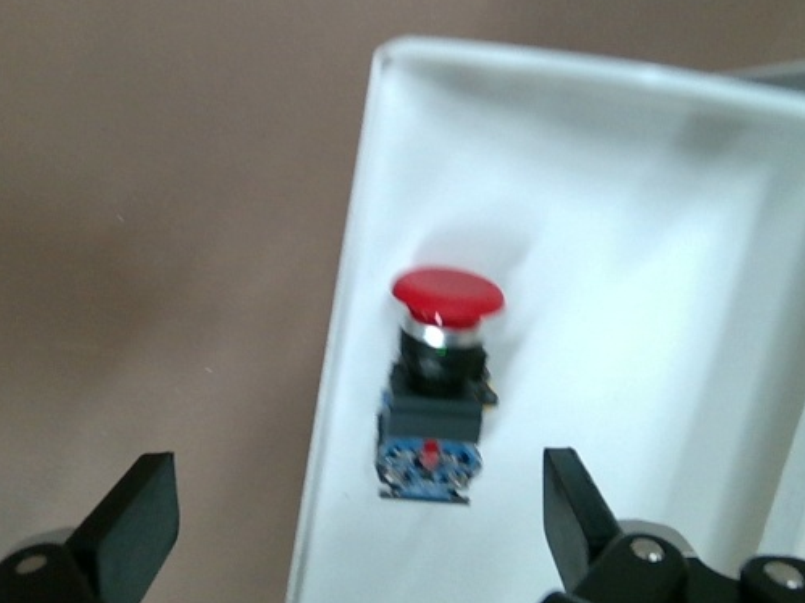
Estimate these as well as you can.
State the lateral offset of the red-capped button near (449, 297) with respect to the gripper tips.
That's 1.1in right.
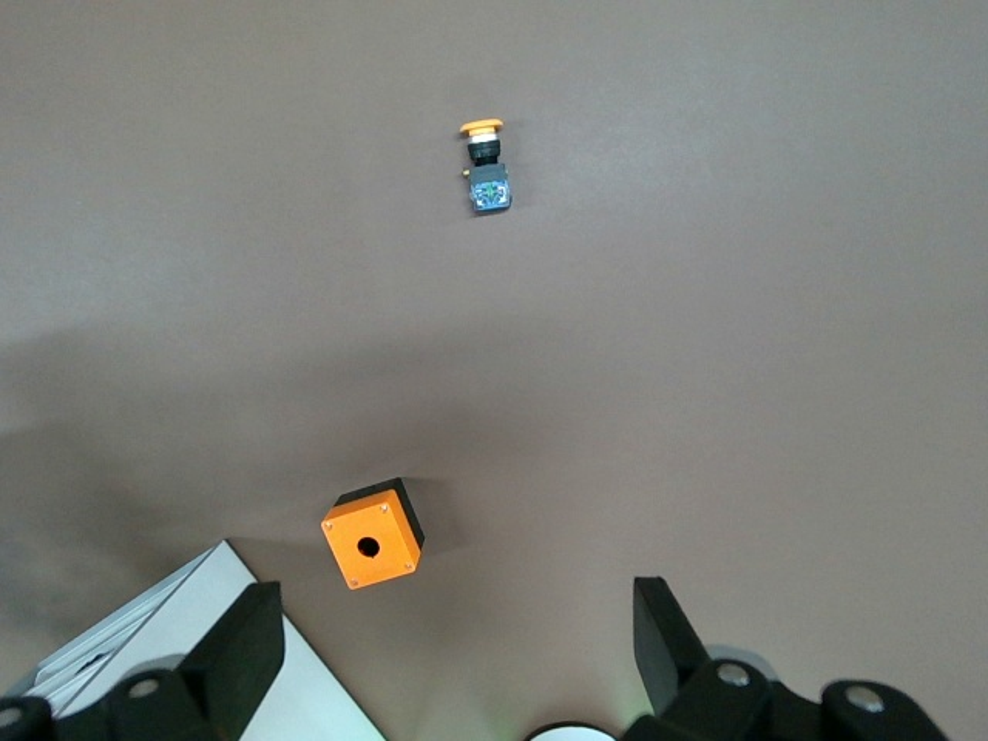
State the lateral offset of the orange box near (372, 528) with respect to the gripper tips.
That's 4.1in left.
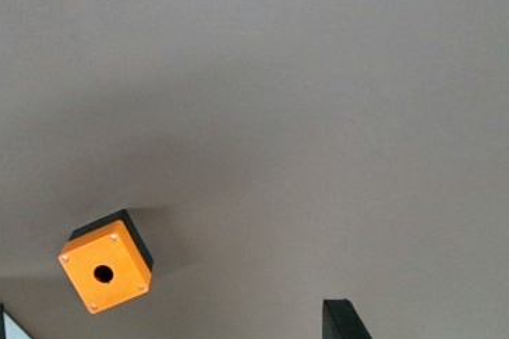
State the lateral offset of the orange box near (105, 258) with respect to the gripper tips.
That's 3.4in left.
